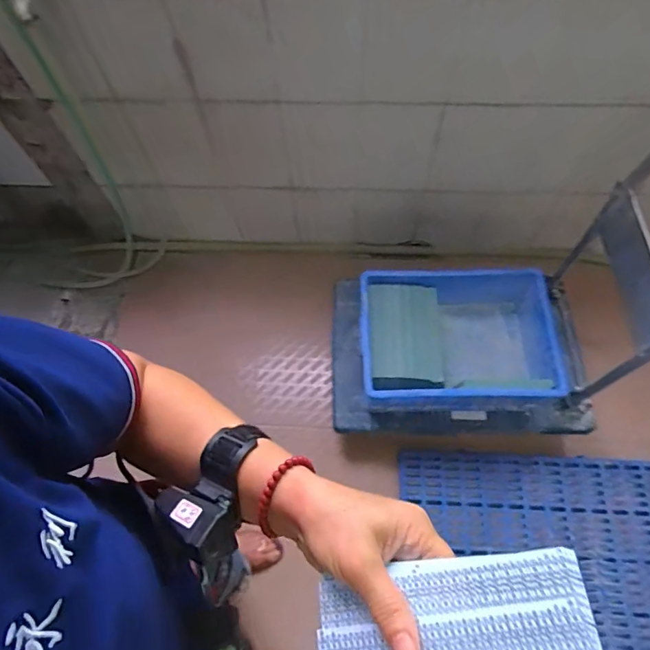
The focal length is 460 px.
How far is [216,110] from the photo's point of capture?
1.088 m

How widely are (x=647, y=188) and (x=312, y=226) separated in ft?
3.136

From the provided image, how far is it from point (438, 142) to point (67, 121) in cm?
93.9

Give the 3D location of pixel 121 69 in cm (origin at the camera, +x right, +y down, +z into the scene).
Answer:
(-43.8, -55.0, 98.8)

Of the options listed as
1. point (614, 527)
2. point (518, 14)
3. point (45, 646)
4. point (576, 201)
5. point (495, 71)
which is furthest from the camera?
point (576, 201)

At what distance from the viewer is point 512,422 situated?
1198 mm

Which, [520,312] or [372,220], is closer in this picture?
[520,312]

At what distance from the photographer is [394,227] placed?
4.878 feet

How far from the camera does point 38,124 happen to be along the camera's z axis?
1.152 meters

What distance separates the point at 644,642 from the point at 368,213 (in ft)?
4.295

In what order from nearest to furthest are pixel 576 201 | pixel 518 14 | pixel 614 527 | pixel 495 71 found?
1. pixel 518 14
2. pixel 495 71
3. pixel 614 527
4. pixel 576 201

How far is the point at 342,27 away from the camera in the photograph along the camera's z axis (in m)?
0.919

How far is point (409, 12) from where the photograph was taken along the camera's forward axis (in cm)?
89.8

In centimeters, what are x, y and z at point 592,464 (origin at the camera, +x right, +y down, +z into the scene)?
(72.3, 37.6, 122.9)

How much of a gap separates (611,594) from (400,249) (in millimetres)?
1105

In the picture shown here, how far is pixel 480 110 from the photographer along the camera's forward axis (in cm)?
113.7

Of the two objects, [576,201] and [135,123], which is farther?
[576,201]

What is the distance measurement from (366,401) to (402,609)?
93.6 centimetres

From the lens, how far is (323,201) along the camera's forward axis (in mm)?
1386

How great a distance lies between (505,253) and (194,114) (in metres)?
1.017

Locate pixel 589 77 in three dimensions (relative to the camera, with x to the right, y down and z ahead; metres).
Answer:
(0.615, -0.575, 1.063)

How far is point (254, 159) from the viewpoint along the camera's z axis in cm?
124.5
